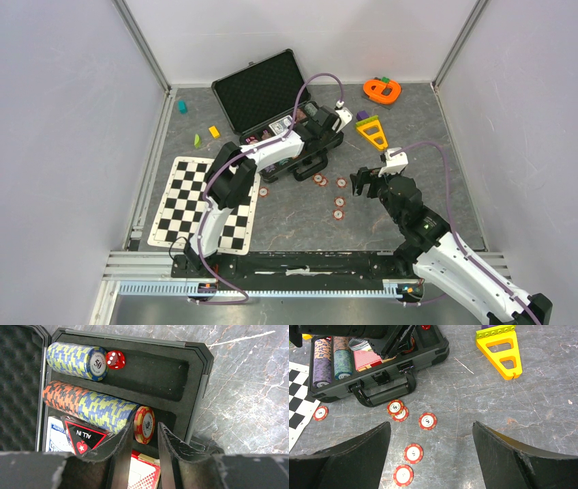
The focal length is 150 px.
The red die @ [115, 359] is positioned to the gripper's left.
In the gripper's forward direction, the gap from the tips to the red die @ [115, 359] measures 7 cm.
